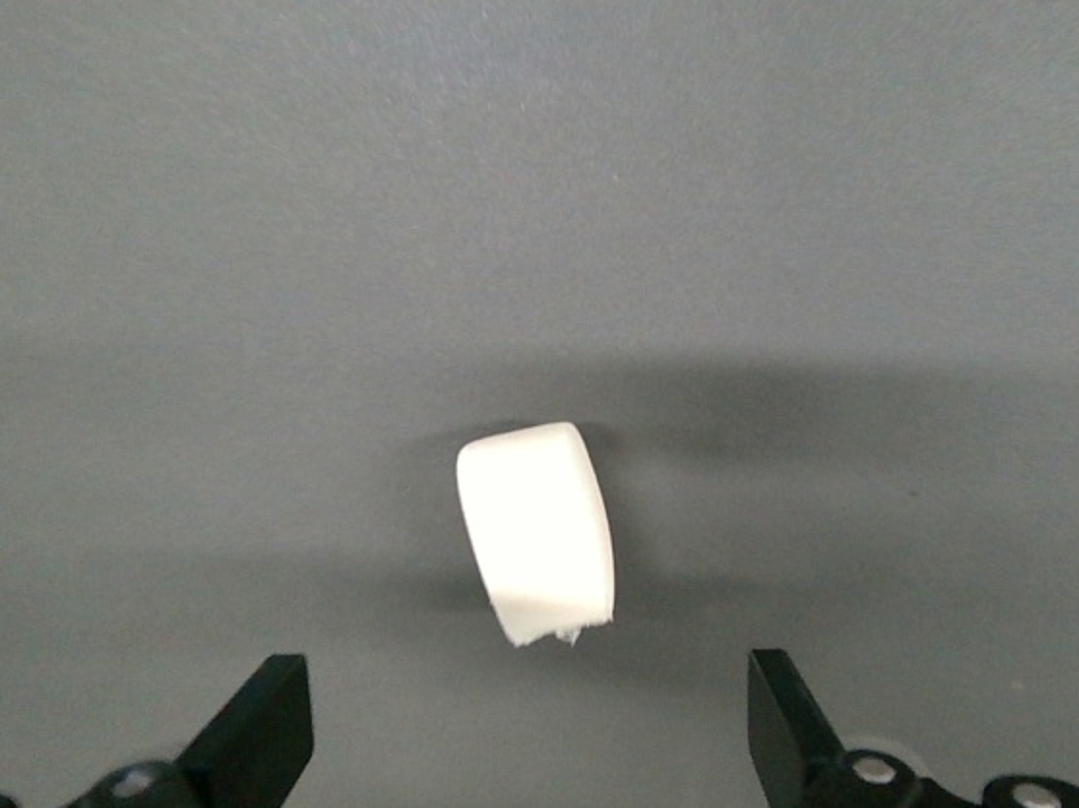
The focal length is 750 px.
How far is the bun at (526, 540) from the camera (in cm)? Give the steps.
True span ≈ 4.0 cm
Edge pixels: (474, 554), (609, 520)
Span in pixels = √((609 - 474)² + (554 - 520)²) = 139 px
Distance from the camera = focal length · true span / span in pixels = 750 · 4.0 / 139 = 21.6 cm
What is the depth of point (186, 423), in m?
0.234
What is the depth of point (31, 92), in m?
0.210
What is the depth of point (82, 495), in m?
0.241
